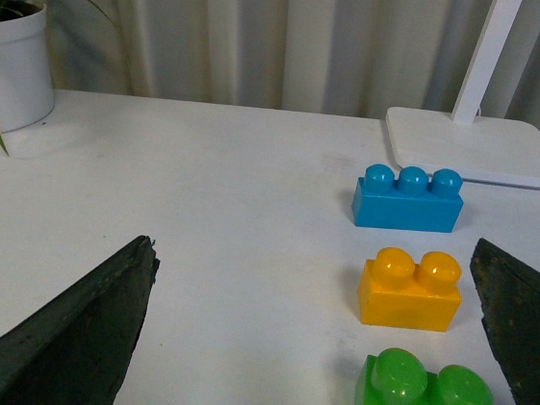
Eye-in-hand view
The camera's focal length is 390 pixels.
Question: Using the camera on the wrist, should the hand be nudged up or down to point right at the yellow block at (410, 291)? Tell me briefly.
Answer: Move the hand down.

Question: find the forward offset of the green brick at (426, 381) from the fingertips along the gripper's pointing direction
Round it. Tell me briefly.
Answer: 4 cm more.

Question: What left/right and up/down correction puts the green brick at (426, 381) dead ahead of the jaws? Round it. Tell me briefly.
Answer: It needs 7 cm right and 13 cm down.

Question: Must the end effector translate rightward to align with the blue brick at (408, 197)?
Answer: yes

Question: if the hand moves 20 cm straight ahead, does it still fall short of the yellow block at (410, 291)
Answer: no

Question: Checking alignment with the yellow block at (410, 291): does the arm go left or right? Tell me briefly.
Answer: Right for the yellow block at (410, 291).

Question: What is the forward (approach-axis) distance from the jaw tips to the blue brick at (408, 197)? Round it. Tell me briefly.
Answer: Looks like 22 cm.

